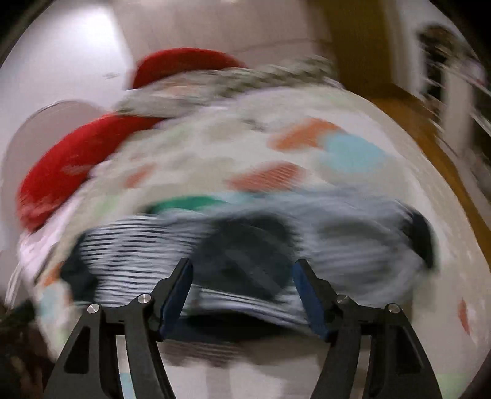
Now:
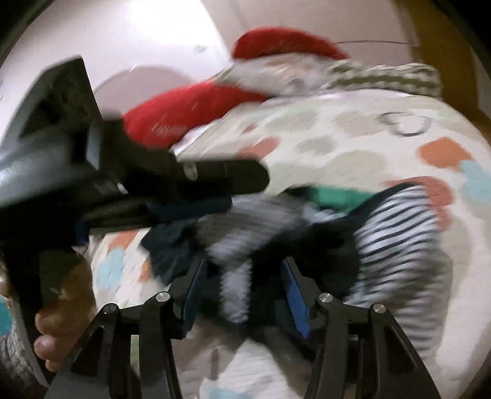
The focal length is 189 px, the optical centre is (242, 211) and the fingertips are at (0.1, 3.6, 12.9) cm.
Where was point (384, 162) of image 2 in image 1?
[233, 163]
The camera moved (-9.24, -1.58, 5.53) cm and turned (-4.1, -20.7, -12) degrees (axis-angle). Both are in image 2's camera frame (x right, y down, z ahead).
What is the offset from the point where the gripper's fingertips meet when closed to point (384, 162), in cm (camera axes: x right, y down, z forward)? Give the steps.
Same point in image 1: (233, 163)
Lens distortion: too large to triangulate
Estimated depth ≈ 19.6 cm
Right of the camera ≈ 19.1 cm
Down from the camera ≈ -6.6 cm
From the fingertips = (right, down, depth) − fingertips = (19.1, -6.6, 19.6) − (0.1, 3.6, 12.9) = (19.0, -10.2, 6.7) cm
If I closed now, would that point be between the fingertips? no
